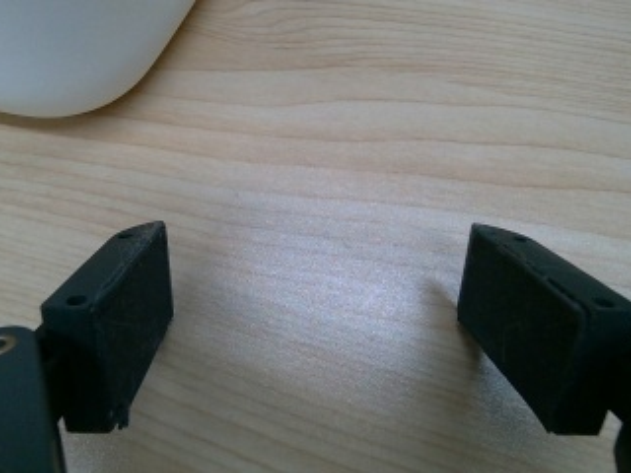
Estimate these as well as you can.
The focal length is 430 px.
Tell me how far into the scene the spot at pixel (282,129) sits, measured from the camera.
Approximately 132 mm.

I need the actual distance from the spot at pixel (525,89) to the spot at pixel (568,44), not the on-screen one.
My estimate is 33 mm.

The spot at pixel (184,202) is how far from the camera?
I'd say 117 mm.

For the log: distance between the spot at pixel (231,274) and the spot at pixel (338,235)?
About 30 mm.

